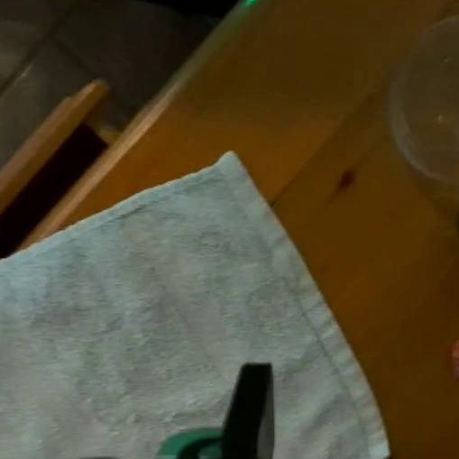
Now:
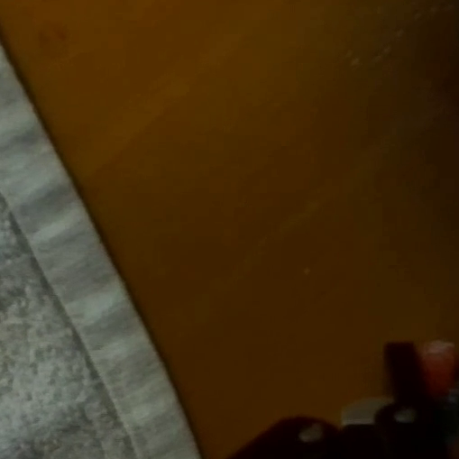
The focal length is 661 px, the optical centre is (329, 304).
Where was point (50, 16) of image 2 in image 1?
[323, 260]
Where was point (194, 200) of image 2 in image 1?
[371, 312]
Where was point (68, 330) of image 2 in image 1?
[333, 366]
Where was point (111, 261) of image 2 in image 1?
[345, 339]
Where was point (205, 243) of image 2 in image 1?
[376, 326]
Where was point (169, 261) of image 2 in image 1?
[364, 335]
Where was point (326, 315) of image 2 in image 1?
[419, 345]
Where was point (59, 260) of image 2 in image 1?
[329, 342]
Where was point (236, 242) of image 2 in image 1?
[386, 324]
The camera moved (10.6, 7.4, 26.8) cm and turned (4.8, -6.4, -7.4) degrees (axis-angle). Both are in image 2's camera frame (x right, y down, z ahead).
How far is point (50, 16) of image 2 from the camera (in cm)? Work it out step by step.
Match in image 1: (323, 260)
Lens distortion: small
Without the rotation = (323, 260) rotated by (-4.8, 6.4, 7.4) degrees = (399, 320)
Disparity in x = 399 - 50 = 349 px
Pixels from centre = 399 - 329 = 70 px
Depth = (focal length × move right - pixels from centre × move ahead) / disparity = (661 × 10.6 - 70 × 26.8) / 349 = (7006.6 - 1876) / 349 = 5130.6 / 349 = 14.7 cm
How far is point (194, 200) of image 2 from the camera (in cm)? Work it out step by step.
Match in image 1: (371, 312)
Lens distortion: small
Without the rotation = (371, 312) rotated by (-4.8, 6.4, 7.4) degrees = (441, 378)
Disparity in x = 441 - 194 = 247 px
Pixels from centre = 441 - 329 = 112 px
Depth = (focal length × move right - pixels from centre × move ahead) / disparity = (661 × 10.6 - 112 × 26.8) / 247 = (7006.6 - 3001.6) / 247 = 4005 / 247 = 16.2 cm
